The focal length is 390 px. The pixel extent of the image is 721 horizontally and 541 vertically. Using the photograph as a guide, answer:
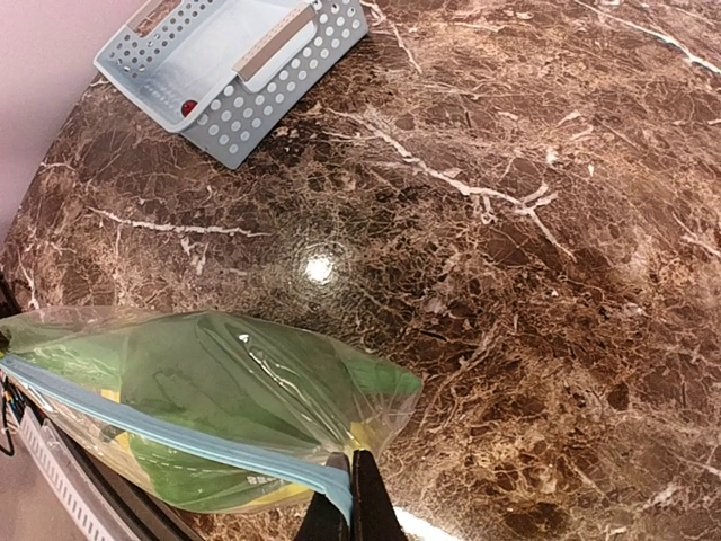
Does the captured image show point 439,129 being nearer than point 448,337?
No

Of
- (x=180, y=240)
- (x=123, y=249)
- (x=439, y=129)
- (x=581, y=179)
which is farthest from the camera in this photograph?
(x=123, y=249)

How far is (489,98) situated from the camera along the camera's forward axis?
270mm

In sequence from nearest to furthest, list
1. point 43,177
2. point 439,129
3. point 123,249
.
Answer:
point 439,129, point 123,249, point 43,177

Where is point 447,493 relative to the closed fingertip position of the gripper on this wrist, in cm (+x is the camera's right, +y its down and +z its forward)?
(5.9, 8.3, 11.1)

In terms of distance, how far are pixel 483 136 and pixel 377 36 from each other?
0.158 m

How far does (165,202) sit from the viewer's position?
34.7 cm

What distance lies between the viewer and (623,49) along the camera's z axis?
0.243 metres

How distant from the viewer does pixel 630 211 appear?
21.4 centimetres

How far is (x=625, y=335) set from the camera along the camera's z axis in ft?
0.642

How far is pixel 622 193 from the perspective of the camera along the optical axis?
0.716ft

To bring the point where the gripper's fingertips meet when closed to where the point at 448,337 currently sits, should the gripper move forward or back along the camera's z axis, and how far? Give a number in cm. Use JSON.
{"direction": "forward", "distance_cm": 13.9}

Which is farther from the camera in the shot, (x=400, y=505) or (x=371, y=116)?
(x=371, y=116)

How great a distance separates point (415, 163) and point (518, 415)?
0.186 metres

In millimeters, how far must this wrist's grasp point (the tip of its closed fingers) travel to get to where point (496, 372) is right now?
152

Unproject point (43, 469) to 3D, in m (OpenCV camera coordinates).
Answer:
(-0.361, 0.233, 0.313)

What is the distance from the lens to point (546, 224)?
231 millimetres

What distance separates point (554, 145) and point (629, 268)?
102 millimetres

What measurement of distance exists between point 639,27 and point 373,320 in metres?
0.370

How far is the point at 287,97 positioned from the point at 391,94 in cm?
8.9

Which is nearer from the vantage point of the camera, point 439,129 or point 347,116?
point 439,129

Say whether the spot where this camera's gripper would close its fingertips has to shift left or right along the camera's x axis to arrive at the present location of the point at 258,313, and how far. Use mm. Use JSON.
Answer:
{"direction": "left", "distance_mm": 68}

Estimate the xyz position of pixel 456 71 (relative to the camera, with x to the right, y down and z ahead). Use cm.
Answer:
(8.9, -16.7, 28.6)

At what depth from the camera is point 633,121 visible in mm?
227

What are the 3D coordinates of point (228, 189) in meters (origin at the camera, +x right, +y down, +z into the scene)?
(-0.107, -0.071, 0.322)

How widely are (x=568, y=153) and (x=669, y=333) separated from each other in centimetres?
14.2

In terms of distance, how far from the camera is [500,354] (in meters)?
0.219
